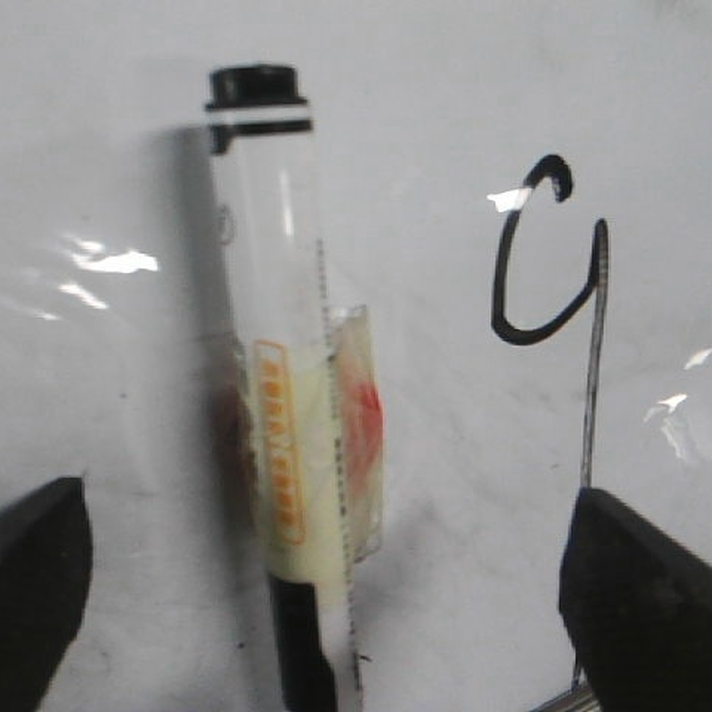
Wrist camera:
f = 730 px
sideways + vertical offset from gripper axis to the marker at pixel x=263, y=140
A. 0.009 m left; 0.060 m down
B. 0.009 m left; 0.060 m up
B
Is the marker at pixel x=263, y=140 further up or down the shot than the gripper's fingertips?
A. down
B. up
B
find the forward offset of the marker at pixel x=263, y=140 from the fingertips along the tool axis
0.008 m
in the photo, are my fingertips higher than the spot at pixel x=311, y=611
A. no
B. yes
B
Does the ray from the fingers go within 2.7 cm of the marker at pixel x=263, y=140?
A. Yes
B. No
B
